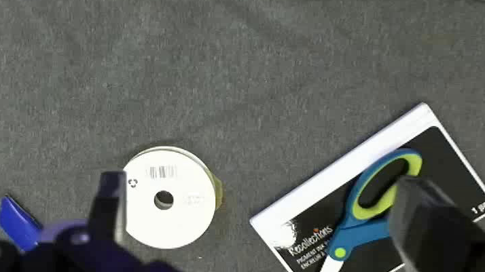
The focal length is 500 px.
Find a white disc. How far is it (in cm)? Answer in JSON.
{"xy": [178, 218], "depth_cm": 48.6}
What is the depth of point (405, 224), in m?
0.153
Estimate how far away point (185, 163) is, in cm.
47.1
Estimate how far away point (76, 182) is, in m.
0.509
